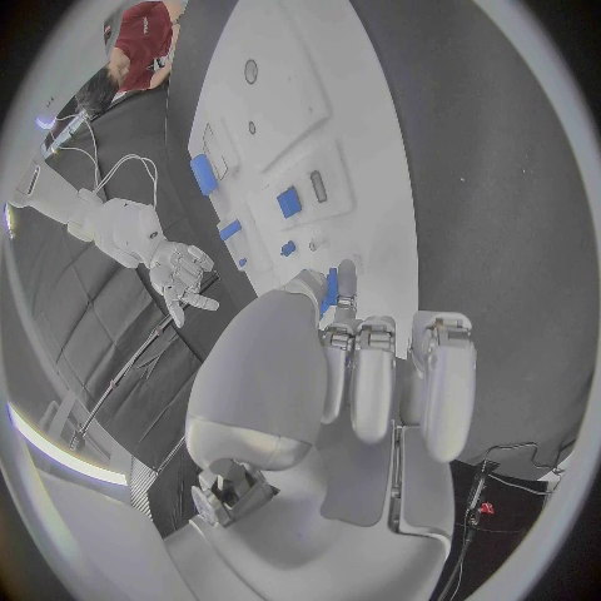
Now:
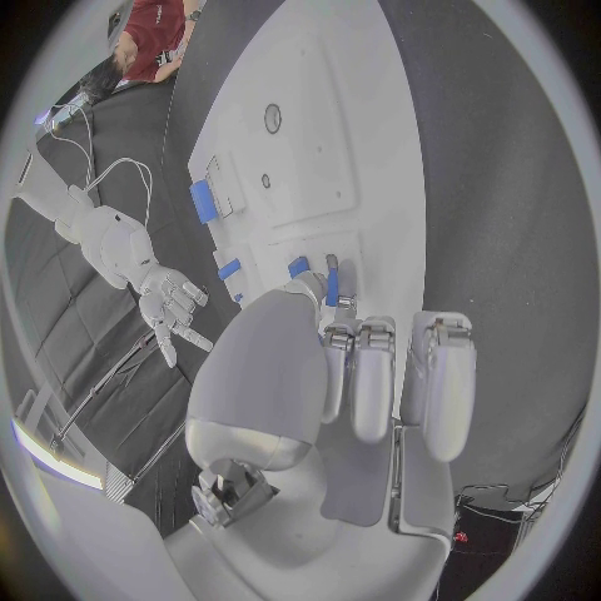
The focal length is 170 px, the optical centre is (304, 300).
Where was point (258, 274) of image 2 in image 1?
[257, 229]
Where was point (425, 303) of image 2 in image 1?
[418, 201]
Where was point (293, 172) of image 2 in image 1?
[272, 108]
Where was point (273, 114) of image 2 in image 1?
[251, 68]
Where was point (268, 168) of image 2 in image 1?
[252, 115]
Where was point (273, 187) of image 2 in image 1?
[258, 130]
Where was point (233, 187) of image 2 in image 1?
[226, 146]
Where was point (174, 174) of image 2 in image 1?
[177, 163]
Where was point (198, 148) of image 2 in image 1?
[194, 127]
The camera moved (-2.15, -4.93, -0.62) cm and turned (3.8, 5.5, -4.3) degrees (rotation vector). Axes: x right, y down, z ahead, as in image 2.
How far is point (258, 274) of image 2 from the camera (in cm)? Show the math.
In image 1: (257, 229)
Lens distortion: too large to triangulate
Depth by eye ≈ 26.6 cm
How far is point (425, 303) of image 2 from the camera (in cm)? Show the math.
In image 1: (418, 201)
Lens distortion: too large to triangulate
Depth by eye ≈ 12.2 cm
